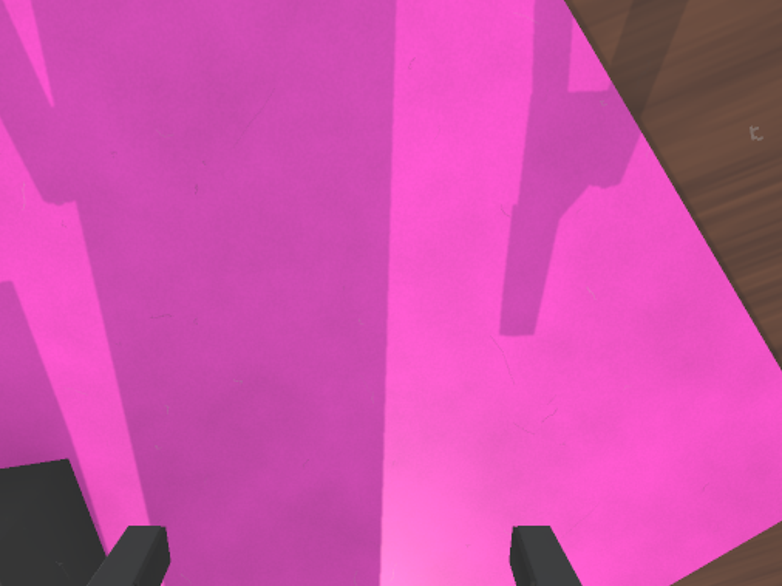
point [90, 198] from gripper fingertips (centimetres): 11.1
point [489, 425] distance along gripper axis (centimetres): 4.0
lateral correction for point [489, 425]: right
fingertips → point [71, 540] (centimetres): 8.6
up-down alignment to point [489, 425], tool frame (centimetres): up by 1.2
